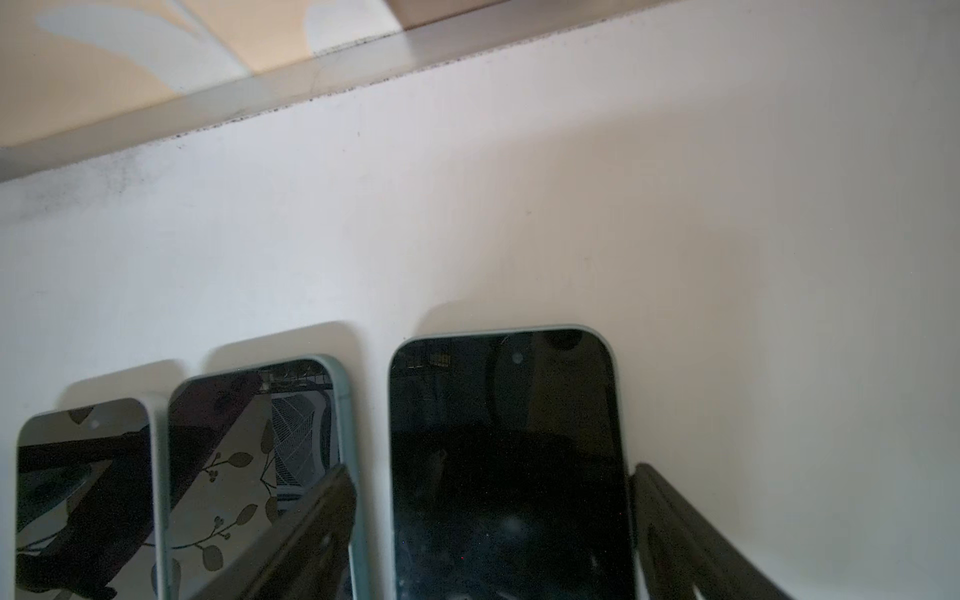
Query: Could you tell me how far to the left or right the phone @ (508,467) is from the fingers? Reply in plain English.
Result: The left/right displacement of the phone @ (508,467) relative to the tool tip is 0.006 m right.
Query: From this vantage point, how far off is the phone @ (508,467)? Reply in plain English.
Result: The range from the camera to the phone @ (508,467) is 0.100 m.
